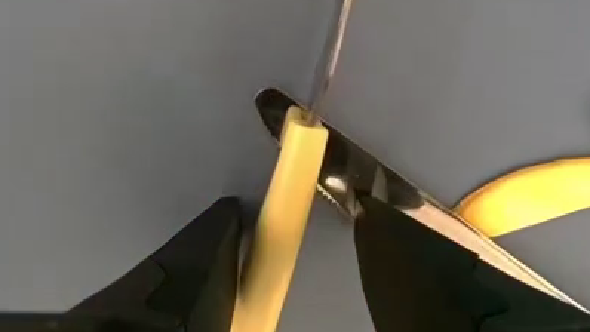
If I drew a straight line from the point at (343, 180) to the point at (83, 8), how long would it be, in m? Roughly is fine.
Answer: 0.07 m
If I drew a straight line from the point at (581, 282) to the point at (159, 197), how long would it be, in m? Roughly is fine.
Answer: 0.11 m
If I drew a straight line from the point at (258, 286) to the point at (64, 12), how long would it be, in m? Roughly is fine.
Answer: 0.07 m
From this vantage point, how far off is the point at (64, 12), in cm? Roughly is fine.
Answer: Roughly 9 cm from the viewpoint.
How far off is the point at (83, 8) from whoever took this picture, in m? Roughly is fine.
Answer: Around 0.09 m.
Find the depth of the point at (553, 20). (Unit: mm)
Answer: It's roughly 112 mm from the lens.
